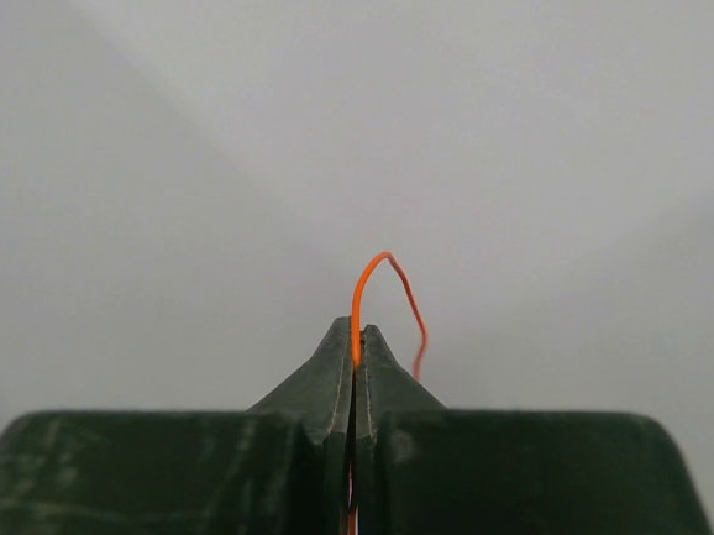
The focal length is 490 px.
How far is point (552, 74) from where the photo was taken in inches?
11.61

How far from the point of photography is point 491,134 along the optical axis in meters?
0.316

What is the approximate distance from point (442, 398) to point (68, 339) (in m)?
0.359

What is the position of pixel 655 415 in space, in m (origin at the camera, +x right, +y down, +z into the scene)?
(0.228, 0.113, 0.362)

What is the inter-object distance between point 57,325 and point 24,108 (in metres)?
0.200

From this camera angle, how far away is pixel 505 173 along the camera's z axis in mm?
323

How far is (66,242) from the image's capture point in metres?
0.425

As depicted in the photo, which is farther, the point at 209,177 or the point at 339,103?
the point at 209,177

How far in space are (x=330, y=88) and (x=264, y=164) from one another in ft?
0.244

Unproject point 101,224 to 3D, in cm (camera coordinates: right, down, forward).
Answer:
(-21.6, -3.7, 41.0)

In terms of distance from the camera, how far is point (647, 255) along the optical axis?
1.051 ft

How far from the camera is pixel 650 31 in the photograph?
27.5 cm

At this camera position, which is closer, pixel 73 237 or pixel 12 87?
pixel 12 87

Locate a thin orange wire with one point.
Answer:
[356, 310]

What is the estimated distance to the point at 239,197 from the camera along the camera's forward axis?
1.223ft

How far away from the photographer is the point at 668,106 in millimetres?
287

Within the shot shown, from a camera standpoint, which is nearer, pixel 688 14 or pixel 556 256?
pixel 688 14

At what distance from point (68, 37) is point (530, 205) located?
353 millimetres
